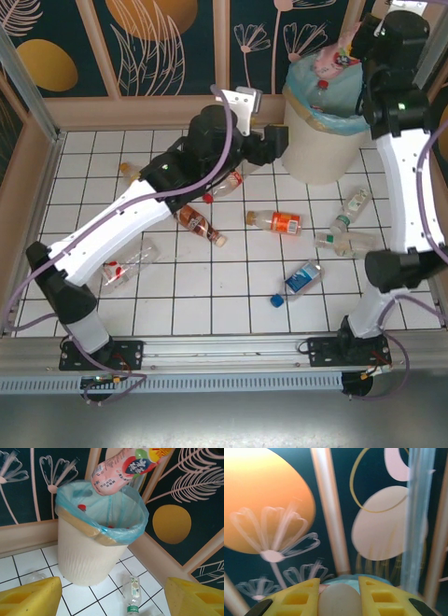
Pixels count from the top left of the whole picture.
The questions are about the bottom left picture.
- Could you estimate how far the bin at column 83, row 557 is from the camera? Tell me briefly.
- Maybe 39.8 cm.
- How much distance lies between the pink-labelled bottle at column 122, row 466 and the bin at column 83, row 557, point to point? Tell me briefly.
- ~25.8 cm
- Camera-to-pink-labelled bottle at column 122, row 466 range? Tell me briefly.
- About 26.2 cm.
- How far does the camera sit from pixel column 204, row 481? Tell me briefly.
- Approximately 49.1 cm.
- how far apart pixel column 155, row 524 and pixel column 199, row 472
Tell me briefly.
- Roughly 27.1 cm.
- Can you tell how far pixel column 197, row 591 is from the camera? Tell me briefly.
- Depth: 7.0 cm.
